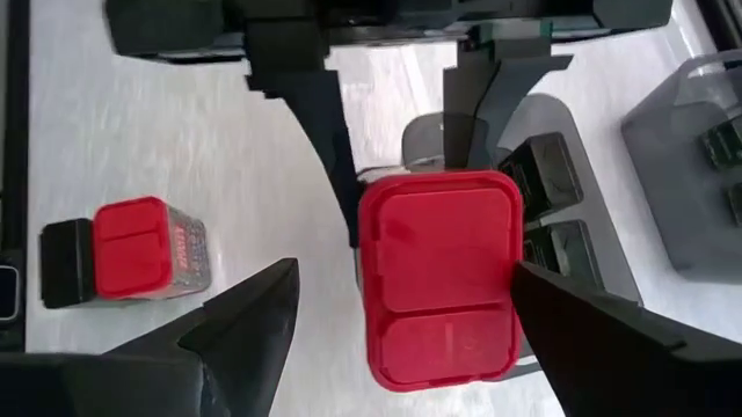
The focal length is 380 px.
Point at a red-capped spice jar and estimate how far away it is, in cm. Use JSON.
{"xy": [151, 250], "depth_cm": 25.1}
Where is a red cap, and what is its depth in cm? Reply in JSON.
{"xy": [442, 219], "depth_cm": 10.0}
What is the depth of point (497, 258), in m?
0.10
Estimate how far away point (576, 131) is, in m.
0.29
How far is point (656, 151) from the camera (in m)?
0.35
